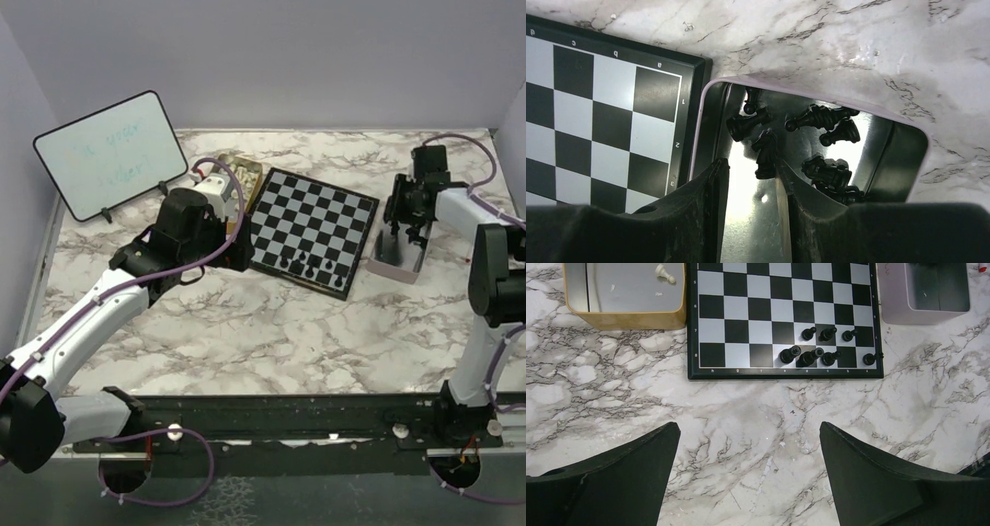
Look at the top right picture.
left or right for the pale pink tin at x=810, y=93 right
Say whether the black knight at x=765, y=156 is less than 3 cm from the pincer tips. Yep
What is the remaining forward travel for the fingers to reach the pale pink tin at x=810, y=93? About 38 mm along the axis.
